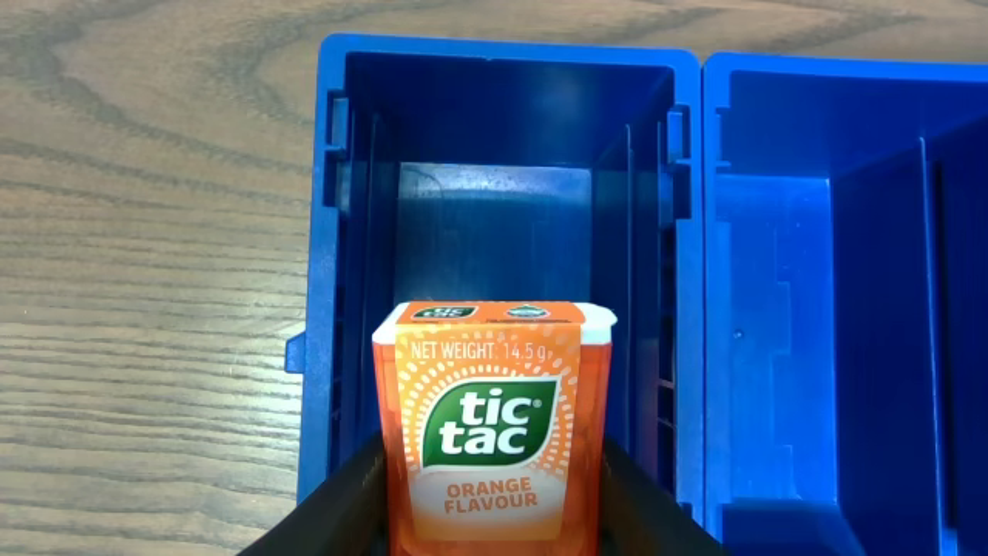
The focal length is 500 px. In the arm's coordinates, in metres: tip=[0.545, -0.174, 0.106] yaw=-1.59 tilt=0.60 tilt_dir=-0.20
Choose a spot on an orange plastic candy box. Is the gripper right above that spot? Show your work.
Orange plastic candy box: at (494, 417)
Spot straight below the gripper: (484, 464)
Gap right in the picture ≈ 0.000 m
Gap up in the picture ≈ 0.012 m
Picture right, in the arm's axes = (cos(yaw), sin(yaw)) = (cos(-1.59), sin(-1.59)) = (-0.019, -1.000)
Picture up, in the arm's axes = (-sin(yaw), cos(yaw)) = (1.000, -0.019)
Move = gap right · picture right + gap up · picture up = 0.000 · (-0.019, -1.000) + 0.012 · (1.000, -0.019) = (0.012, 0.000) m
Target = tip + move = (0.545, -0.174) + (0.012, 0.000) = (0.557, -0.174) m
Distance to move = √(0.012² + 0.000²) = 0.012 m
Lined up (within 0.02 m)? 0.012 < 0.02, so yes
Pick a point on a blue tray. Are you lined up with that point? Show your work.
Blue tray: at (343, 232)
Spot straight below the gripper: (484, 464)
Gap right in the picture ≈ -0.036 m
Gap up in the picture ≈ 0.050 m
Picture right, in the arm's axes = (cos(yaw), sin(yaw)) = (cos(-1.59), sin(-1.59)) = (-0.019, -1.000)
Picture up, in the arm's axes = (-sin(yaw), cos(yaw)) = (1.000, -0.019)
Move = gap right · picture right + gap up · picture up = -0.036 · (-0.019, -1.000) + 0.050 · (1.000, -0.019) = (0.051, 0.035) m
Target = tip + move = (0.545, -0.174) + (0.051, 0.035) = (0.596, -0.139) m
Distance to move = √(0.051² + 0.035²) = 0.062 m
Lined up (within 0.02 m)? 0.062 ≥ 0.02, so no
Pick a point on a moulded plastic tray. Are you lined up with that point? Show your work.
Moulded plastic tray: at (510, 61)
Spot straight below the gripper: (484, 464)
Gap right in the picture ≈ 0.005 m
Gap up in the picture ≈ 0.095 m
Picture right, in the arm's axes = (cos(yaw), sin(yaw)) = (cos(-1.59), sin(-1.59)) = (-0.019, -1.000)
Picture up, in the arm's axes = (-sin(yaw), cos(yaw)) = (1.000, -0.019)
Move = gap right · picture right + gap up · picture up = 0.005 · (-0.019, -1.000) + 0.095 · (1.000, -0.019) = (0.095, -0.007) m
Target = tip + move = (0.545, -0.174) + (0.095, -0.007) = (0.640, -0.181) m
Distance to move = √(0.095² + (-0.007)²) = 0.095 m
Lined up (within 0.02 m)? 0.095 ≥ 0.02, so no
